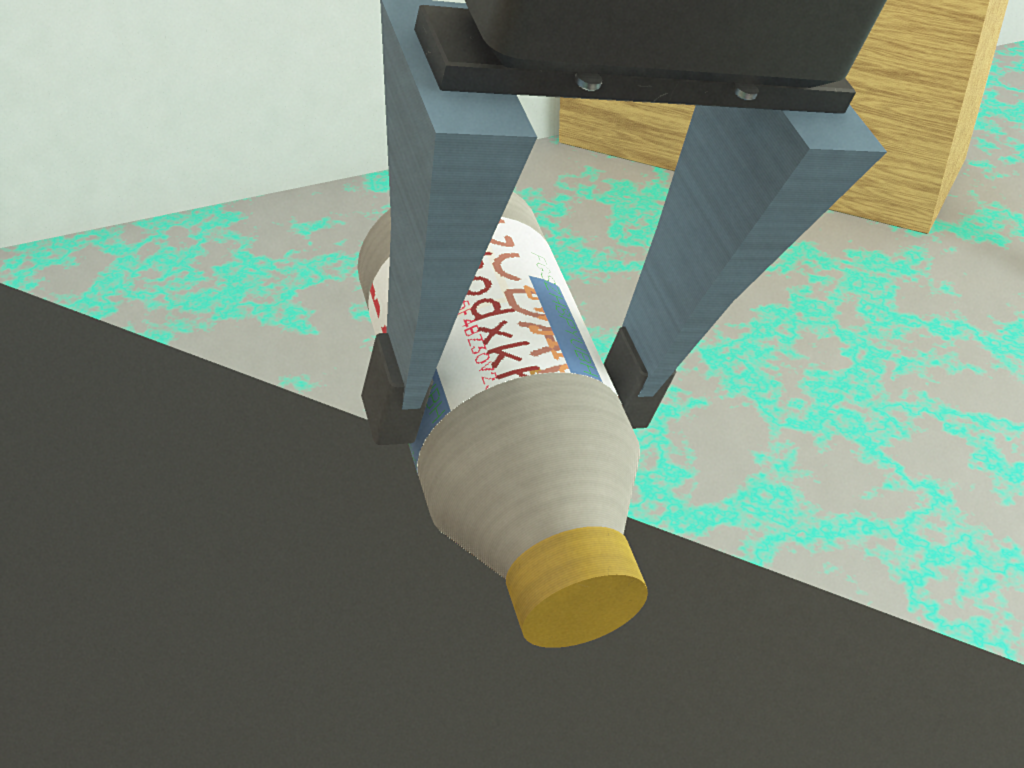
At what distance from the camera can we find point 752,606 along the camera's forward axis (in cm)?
55.1

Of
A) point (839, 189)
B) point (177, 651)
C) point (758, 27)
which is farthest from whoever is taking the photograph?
point (177, 651)

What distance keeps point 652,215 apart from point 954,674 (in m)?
1.590

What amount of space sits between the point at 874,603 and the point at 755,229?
47.78 inches

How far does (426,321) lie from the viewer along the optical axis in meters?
0.245

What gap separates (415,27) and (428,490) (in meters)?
0.110

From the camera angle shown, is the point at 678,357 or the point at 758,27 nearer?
the point at 758,27

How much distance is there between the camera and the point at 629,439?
27.8 centimetres

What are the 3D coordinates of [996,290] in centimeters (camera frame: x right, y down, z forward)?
(78.2, -15.1, 186.8)

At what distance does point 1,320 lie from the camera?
0.732m

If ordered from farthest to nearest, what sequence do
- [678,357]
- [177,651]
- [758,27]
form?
1. [177,651]
2. [678,357]
3. [758,27]

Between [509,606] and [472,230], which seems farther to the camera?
[509,606]

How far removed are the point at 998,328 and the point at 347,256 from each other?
1048 mm

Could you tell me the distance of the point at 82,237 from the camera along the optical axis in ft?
6.547

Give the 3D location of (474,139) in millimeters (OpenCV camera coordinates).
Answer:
(-7, -42, 201)

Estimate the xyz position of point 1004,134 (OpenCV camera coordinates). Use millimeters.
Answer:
(974, -494, 2291)

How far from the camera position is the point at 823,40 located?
21.6 centimetres

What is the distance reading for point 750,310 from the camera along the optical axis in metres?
1.825

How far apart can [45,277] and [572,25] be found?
1874mm

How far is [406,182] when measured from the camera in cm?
23.1

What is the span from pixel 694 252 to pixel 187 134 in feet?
6.107

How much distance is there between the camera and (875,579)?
4.567ft

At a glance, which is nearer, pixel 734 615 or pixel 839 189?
pixel 839 189
